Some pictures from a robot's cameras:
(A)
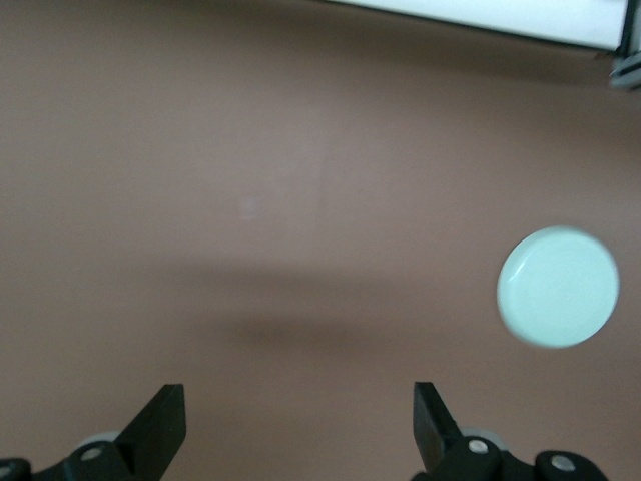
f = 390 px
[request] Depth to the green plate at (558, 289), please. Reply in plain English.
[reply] Along the camera's viewing axis, the green plate at (558, 289) is 54.9 cm out.
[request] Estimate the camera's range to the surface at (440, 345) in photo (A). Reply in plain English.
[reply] Relative to the camera, the surface at (440, 345) in photo (A) sits at a depth of 56.7 cm.
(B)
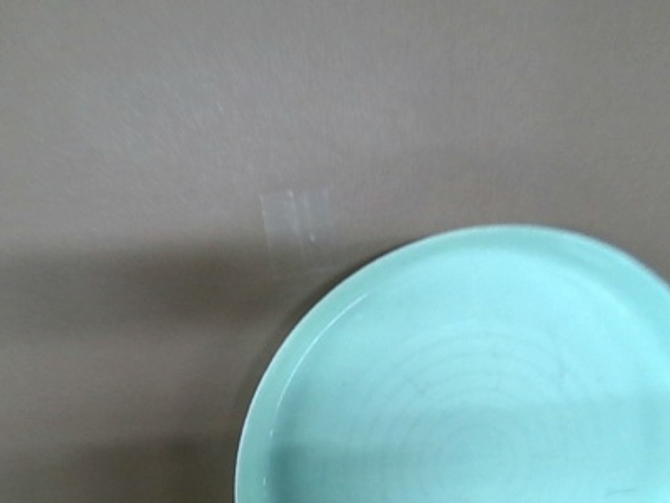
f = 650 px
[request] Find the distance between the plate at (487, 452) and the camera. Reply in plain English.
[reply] Looking through the camera, the plate at (487, 452) is about 25.1 cm away.
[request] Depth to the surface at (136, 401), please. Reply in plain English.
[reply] The distance between the camera and the surface at (136, 401) comes out to 23.0 cm.
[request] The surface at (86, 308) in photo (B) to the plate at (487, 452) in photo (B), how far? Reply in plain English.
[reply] The distance of the surface at (86, 308) in photo (B) from the plate at (487, 452) in photo (B) is about 16.1 cm.
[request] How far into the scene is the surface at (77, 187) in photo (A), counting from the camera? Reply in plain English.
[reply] The surface at (77, 187) in photo (A) is at a depth of 50.0 cm.
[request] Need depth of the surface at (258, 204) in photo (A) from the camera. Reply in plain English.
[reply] Along the camera's viewing axis, the surface at (258, 204) in photo (A) is 52.4 cm out.
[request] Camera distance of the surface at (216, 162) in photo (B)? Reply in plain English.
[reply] The distance between the lens and the surface at (216, 162) in photo (B) is 22.6 cm.
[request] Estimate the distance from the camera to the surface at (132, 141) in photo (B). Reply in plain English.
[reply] Looking through the camera, the surface at (132, 141) in photo (B) is about 22.0 cm away.
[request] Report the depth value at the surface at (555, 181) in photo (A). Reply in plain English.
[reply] The camera is separated from the surface at (555, 181) in photo (A) by 55.7 cm.
